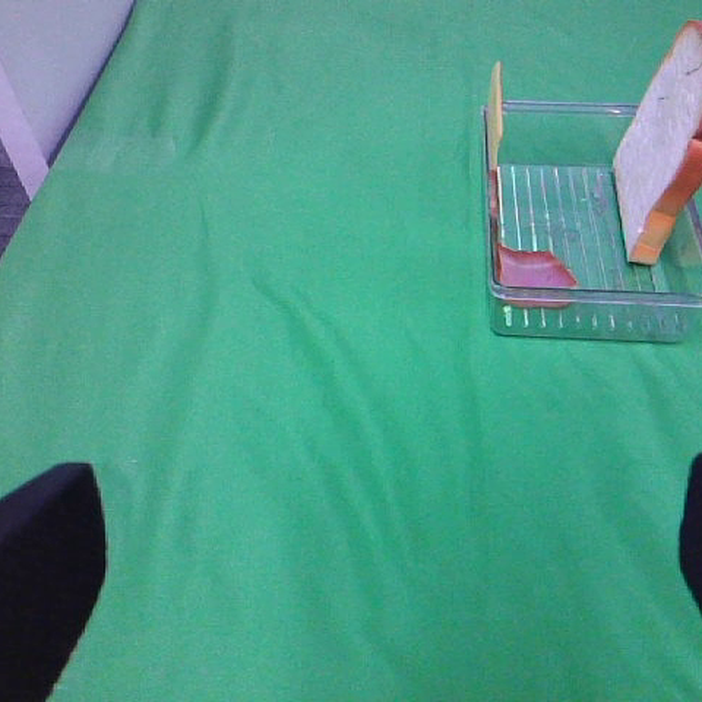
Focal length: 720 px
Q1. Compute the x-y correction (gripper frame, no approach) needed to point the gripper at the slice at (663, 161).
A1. right 17.7 cm, up 0.2 cm

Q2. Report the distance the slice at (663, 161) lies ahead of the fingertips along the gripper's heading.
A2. about 36.1 cm

